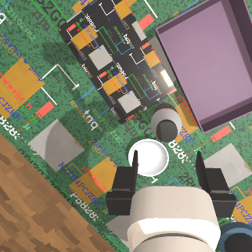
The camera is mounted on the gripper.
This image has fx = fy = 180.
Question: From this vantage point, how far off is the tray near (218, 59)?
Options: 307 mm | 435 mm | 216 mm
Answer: 307 mm

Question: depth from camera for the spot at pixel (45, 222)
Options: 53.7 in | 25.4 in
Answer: 53.7 in

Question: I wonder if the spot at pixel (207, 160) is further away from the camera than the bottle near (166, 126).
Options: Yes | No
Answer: Yes

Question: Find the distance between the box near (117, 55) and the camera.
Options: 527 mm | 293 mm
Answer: 293 mm

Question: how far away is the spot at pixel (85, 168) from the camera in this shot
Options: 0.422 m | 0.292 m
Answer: 0.422 m

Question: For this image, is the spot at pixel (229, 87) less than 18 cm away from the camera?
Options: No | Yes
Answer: No

